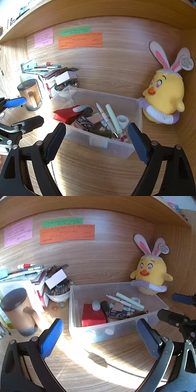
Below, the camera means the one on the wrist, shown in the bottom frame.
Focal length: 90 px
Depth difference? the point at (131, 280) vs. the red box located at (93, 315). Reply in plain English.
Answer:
24.2 centimetres more distance.
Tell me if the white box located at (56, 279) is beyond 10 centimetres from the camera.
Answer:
yes
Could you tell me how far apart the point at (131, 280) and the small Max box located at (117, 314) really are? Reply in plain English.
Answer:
It's about 29.4 centimetres.
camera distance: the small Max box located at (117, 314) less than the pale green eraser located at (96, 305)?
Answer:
yes
